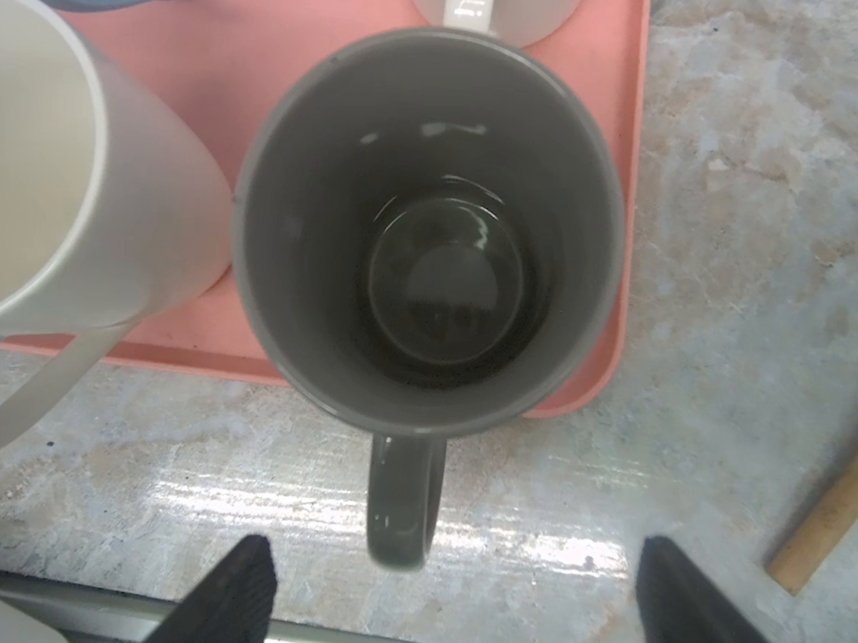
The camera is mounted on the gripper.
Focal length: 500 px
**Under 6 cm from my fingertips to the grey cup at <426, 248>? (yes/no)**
No

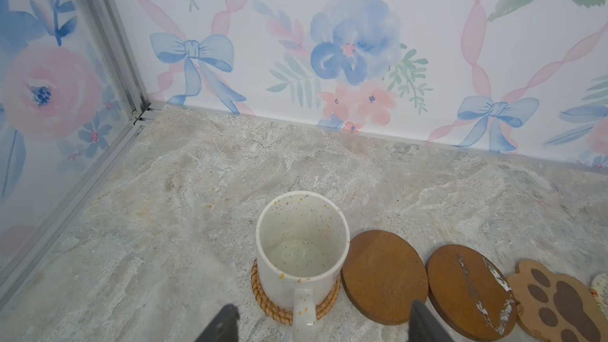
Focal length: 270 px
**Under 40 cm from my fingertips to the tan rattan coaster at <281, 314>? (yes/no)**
Yes

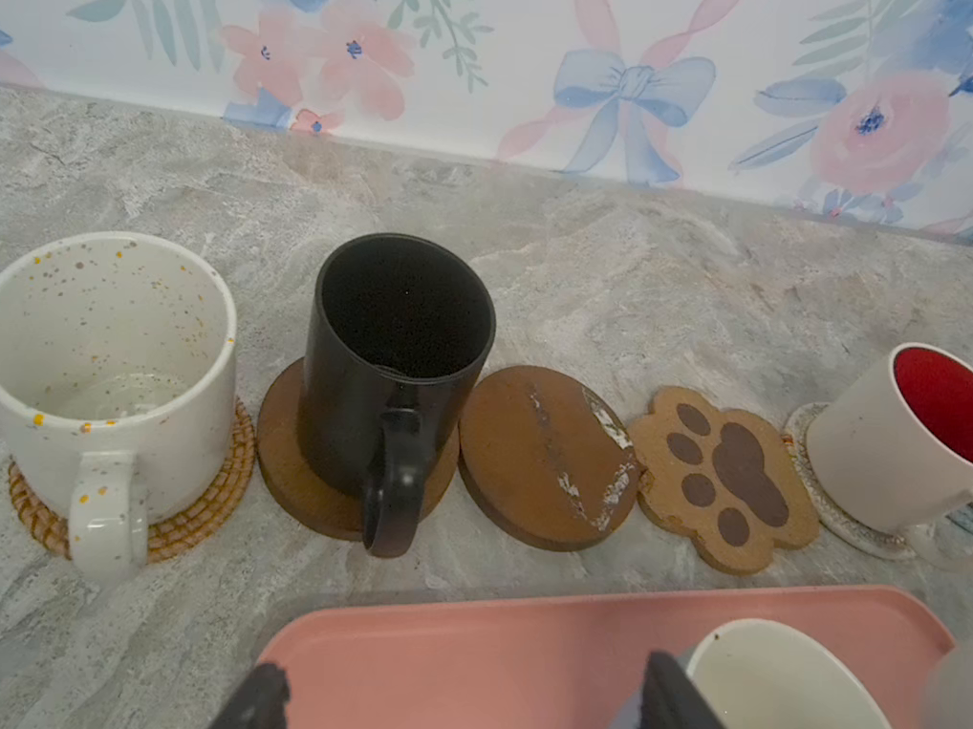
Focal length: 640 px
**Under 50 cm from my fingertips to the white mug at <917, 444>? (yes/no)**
Yes

